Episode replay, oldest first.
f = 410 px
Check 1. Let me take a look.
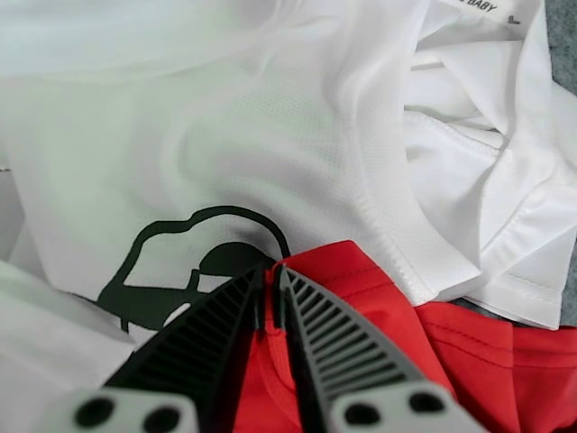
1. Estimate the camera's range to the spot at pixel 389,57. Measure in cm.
13.7 cm.
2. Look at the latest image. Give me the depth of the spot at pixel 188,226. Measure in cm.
14.1 cm.
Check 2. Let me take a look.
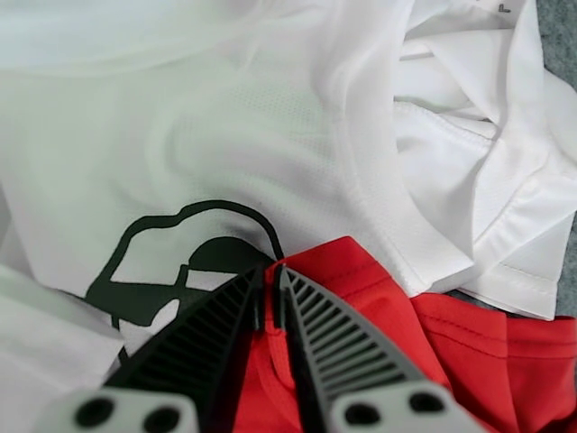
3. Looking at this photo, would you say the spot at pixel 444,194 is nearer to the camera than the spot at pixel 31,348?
No.
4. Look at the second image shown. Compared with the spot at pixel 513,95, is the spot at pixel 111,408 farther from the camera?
No.
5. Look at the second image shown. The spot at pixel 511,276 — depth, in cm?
17.1 cm.
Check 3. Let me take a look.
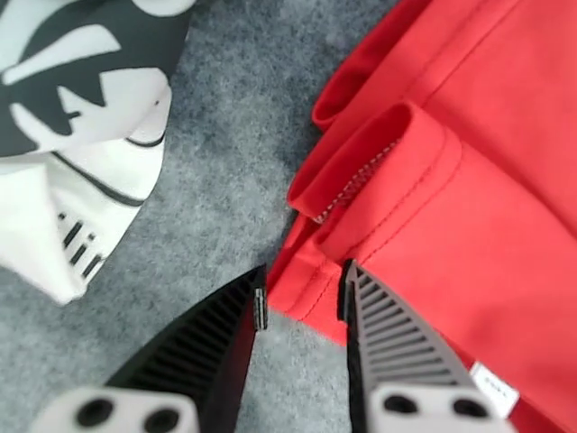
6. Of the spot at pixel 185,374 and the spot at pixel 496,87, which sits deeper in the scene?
The spot at pixel 496,87.
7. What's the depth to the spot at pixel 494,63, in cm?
13.5 cm.
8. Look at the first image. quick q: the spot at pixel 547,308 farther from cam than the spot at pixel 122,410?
Yes.
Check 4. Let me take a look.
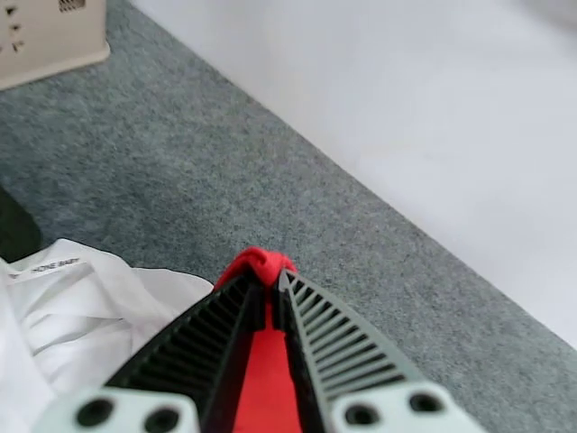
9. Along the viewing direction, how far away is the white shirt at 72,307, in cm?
23.2 cm.
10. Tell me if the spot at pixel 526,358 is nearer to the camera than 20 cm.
No.
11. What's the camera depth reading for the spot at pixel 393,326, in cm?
32.6 cm.
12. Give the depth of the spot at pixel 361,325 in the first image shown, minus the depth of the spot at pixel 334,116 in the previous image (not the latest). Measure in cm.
-3.9 cm.
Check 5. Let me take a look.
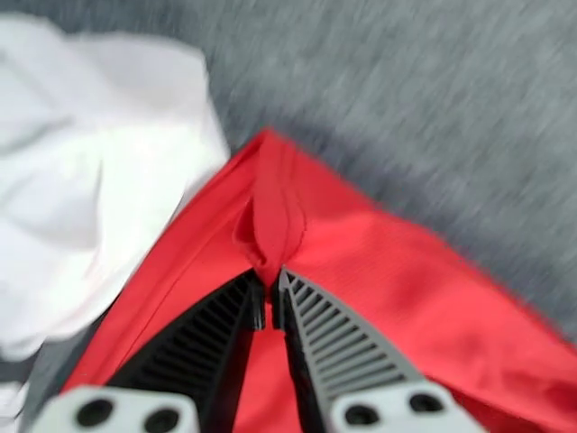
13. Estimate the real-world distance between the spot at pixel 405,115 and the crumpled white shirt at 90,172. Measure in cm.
13.6 cm.
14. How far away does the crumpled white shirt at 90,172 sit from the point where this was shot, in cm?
16.6 cm.
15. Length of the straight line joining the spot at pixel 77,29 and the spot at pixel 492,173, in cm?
19.0 cm.
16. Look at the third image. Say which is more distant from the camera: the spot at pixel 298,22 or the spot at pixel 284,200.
The spot at pixel 284,200.
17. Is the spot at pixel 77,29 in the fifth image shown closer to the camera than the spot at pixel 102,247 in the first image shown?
No.
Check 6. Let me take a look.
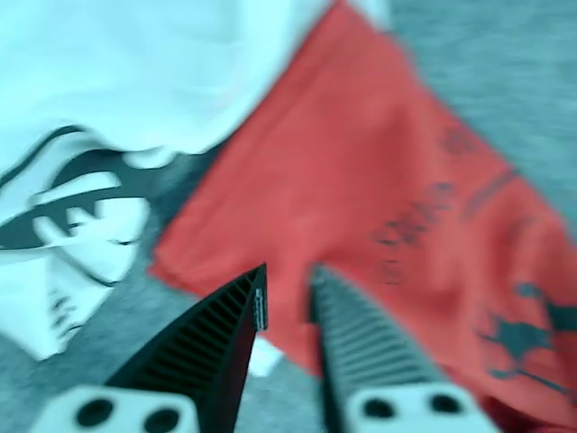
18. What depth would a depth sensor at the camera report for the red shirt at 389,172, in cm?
18.9 cm.
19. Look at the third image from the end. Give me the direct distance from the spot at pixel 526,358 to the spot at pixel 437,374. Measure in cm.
10.7 cm.
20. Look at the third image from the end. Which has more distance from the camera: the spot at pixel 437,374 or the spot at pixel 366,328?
The spot at pixel 437,374.
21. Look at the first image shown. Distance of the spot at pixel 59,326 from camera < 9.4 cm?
No.
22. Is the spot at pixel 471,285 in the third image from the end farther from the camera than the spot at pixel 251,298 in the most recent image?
Yes.
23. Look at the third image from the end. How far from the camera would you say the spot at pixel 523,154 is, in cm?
34.0 cm.
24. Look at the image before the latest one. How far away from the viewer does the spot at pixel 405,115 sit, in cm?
18.2 cm.
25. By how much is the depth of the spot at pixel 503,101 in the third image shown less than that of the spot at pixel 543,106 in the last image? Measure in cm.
4.2 cm.
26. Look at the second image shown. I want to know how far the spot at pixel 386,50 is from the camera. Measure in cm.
13.6 cm.
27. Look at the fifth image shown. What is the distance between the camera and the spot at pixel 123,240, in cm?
17.2 cm.
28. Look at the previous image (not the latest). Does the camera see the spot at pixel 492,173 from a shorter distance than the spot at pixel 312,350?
No.
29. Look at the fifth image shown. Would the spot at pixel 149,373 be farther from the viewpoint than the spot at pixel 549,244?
No.
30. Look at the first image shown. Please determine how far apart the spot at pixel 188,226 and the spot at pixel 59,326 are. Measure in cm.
5.1 cm.
